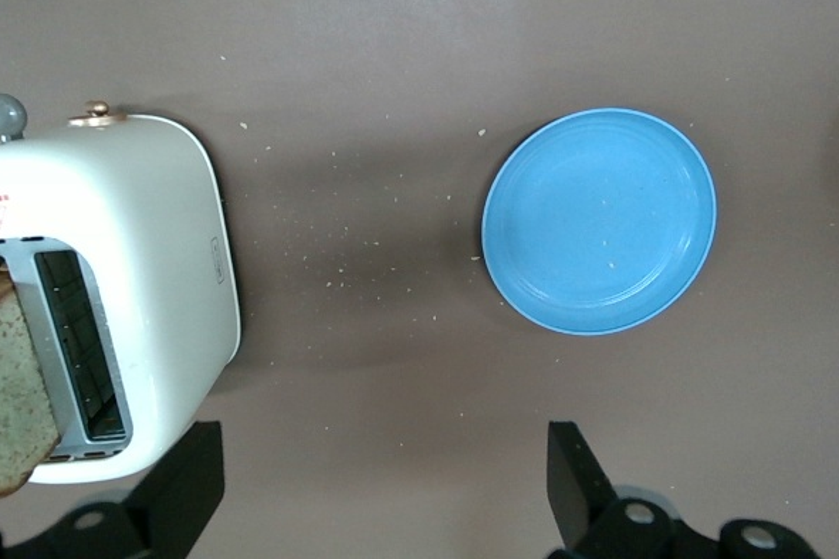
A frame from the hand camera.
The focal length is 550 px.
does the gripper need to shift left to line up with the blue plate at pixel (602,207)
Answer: Nope
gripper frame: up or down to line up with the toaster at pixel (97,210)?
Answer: Up
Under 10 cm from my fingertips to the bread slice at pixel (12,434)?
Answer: Nope
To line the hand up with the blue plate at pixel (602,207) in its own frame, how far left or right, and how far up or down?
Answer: Right by 16.6 cm, then up by 4.9 cm
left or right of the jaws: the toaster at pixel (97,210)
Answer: Left
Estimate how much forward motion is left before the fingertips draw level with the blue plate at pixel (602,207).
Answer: 31.6 cm
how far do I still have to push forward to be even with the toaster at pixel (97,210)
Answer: 15.3 cm
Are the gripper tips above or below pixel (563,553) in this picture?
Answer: Above
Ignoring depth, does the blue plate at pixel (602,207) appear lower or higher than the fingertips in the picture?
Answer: Higher
